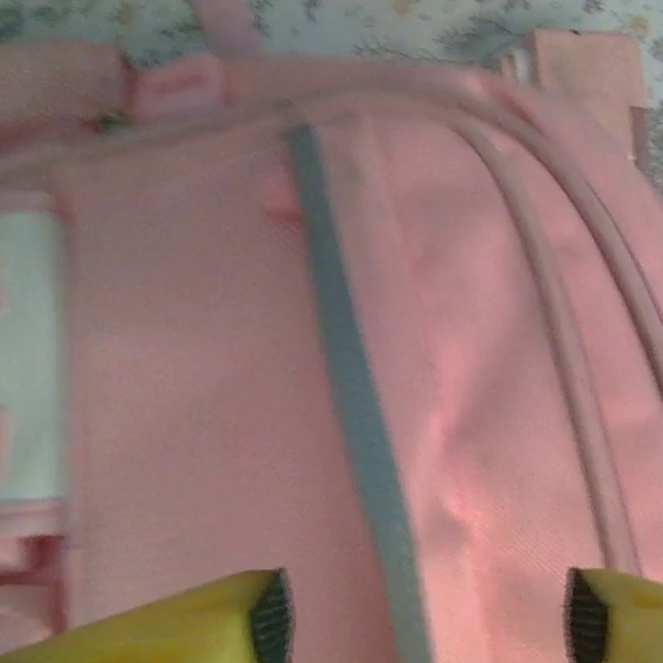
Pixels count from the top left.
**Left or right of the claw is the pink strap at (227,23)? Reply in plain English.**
I'm going with left.

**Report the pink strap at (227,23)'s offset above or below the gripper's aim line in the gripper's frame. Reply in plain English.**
3.7 in up in the wrist view.

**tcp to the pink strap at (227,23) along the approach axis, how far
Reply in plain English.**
Roughly 12.6 in ahead of the tips.

